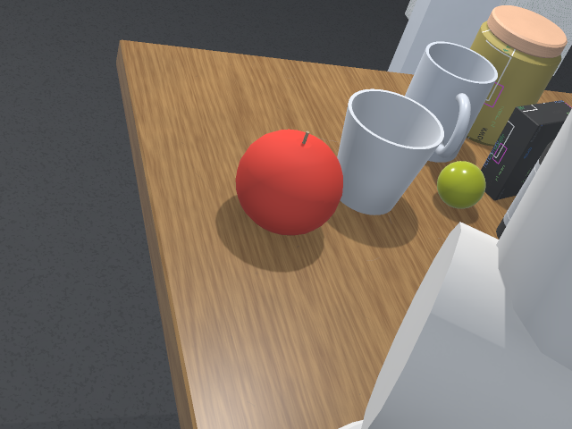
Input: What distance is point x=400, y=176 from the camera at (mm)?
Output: approx. 626 millimeters
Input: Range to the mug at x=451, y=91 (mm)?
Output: approx. 704 millimeters
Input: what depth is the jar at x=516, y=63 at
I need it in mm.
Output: approx. 741 millimeters
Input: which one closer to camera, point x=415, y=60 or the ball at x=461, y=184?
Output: the ball at x=461, y=184
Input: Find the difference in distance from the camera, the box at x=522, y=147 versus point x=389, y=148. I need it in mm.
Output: approx. 91 millimeters
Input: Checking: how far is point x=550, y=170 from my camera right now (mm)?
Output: approx. 291 millimeters
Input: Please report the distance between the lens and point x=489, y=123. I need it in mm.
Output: approx. 784 millimeters
